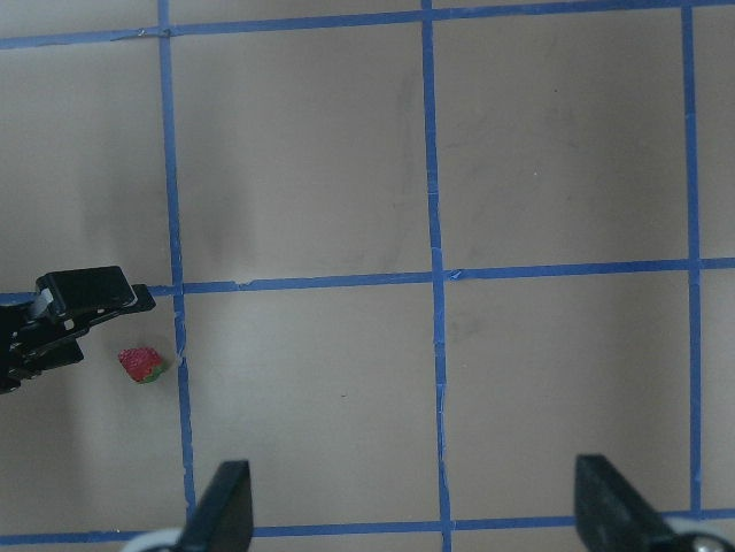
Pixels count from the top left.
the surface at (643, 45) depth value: 47.8 cm.
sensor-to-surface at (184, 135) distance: 49.1 cm.
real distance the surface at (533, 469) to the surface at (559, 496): 3.6 cm.
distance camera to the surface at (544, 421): 50.0 cm.
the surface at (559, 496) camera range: 50.4 cm.
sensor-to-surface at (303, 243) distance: 49.5 cm.
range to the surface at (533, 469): 50.3 cm.
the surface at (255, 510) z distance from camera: 51.1 cm.
